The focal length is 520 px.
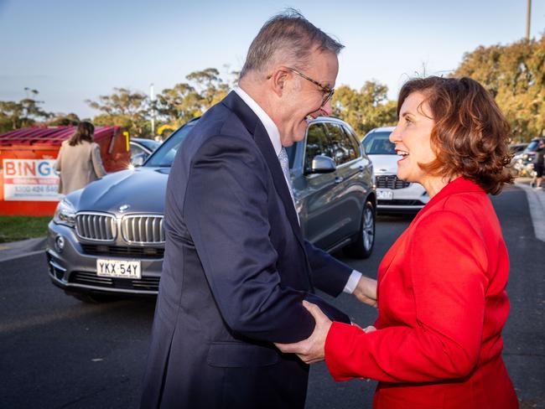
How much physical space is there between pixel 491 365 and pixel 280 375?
66cm

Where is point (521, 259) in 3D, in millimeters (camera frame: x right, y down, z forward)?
(3651, 804, 7656)

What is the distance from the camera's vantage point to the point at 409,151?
1730 millimetres

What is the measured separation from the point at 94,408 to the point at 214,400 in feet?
6.99

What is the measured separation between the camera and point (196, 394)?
1593 millimetres

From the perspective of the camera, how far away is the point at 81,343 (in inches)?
176

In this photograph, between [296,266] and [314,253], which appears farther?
[314,253]

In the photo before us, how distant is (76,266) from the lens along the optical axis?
4641 millimetres

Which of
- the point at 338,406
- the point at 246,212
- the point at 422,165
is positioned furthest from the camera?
the point at 338,406

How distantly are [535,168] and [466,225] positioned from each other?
22.0 metres

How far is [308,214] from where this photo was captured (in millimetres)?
5520

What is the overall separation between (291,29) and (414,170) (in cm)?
62

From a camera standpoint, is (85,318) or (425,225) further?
(85,318)

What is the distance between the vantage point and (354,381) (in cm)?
374

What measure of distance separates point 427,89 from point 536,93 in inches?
1396

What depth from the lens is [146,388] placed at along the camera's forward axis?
1748 millimetres

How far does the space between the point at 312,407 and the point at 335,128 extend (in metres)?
4.54

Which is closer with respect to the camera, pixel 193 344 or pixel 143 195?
pixel 193 344

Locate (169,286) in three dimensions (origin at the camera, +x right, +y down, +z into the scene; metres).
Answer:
(-0.33, 0.26, 1.66)

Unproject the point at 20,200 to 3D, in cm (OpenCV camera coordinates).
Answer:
(-547, -8, 1137)

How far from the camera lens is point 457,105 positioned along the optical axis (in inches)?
63.6

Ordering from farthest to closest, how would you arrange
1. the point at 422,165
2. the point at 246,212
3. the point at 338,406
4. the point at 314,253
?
the point at 338,406 > the point at 314,253 > the point at 422,165 > the point at 246,212

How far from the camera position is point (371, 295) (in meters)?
2.26
